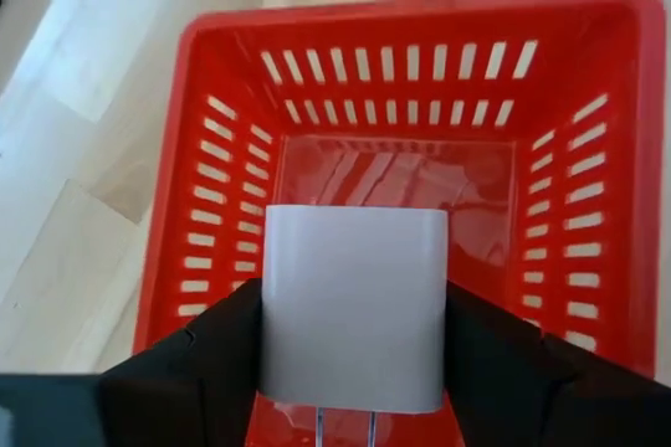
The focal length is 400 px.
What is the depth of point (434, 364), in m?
0.084
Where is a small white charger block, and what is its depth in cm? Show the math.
Pixel: (354, 267)
Edge pixels: (350, 408), (356, 207)
Apparent size = sqrt((356 - 350)^2 + (408 - 207)^2) = 201 px
Physical size: about 4.1 cm
Depth = focal length * physical size / apparent size = 400 * 4.1 / 201 = 8.2 cm
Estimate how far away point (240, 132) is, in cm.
13.2
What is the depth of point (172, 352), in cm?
6.5
